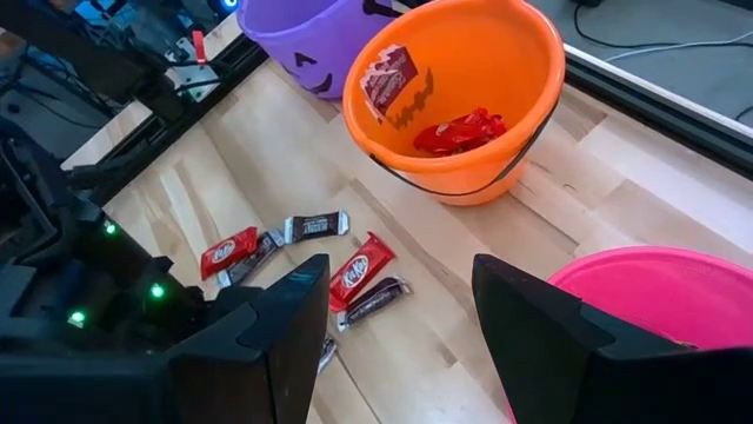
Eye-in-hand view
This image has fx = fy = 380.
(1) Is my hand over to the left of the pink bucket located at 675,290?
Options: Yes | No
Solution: Yes
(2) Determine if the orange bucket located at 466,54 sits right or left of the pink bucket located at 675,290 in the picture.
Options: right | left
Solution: left
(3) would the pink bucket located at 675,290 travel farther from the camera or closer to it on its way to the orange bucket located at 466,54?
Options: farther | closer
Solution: farther
